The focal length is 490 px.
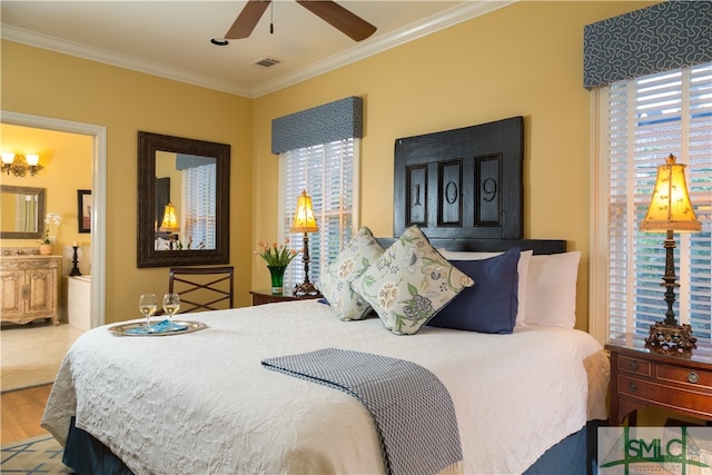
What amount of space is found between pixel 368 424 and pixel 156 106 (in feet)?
13.5

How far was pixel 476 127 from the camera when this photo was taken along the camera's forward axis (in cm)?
321

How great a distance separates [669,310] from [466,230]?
1.29 metres

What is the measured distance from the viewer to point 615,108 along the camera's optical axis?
2.67m

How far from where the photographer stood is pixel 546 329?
7.86ft

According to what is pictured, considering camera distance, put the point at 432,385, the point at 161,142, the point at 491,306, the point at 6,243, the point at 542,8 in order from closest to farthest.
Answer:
the point at 432,385 → the point at 491,306 → the point at 542,8 → the point at 161,142 → the point at 6,243

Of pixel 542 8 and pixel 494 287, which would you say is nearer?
pixel 494 287

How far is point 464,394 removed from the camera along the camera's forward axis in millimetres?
1661

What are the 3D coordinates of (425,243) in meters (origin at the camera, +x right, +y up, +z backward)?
(0.37, -0.03, -2.57)

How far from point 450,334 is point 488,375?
52cm

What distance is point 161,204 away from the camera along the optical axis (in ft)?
15.1

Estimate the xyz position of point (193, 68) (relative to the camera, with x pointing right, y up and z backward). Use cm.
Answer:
(-153, 158, -458)

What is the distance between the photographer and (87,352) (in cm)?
217

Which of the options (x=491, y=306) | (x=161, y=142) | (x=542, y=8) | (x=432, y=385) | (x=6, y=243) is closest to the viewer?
(x=432, y=385)

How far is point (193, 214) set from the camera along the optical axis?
15.7 feet

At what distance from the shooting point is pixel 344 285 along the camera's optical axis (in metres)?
2.78

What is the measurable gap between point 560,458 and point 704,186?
4.80 ft

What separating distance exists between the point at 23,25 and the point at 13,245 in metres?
4.03

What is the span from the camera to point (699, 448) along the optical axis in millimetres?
2205

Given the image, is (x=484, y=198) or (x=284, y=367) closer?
(x=284, y=367)

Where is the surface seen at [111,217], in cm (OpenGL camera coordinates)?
(-215, 18, -431)

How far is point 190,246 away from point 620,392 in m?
3.89

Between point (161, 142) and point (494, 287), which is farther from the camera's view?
point (161, 142)
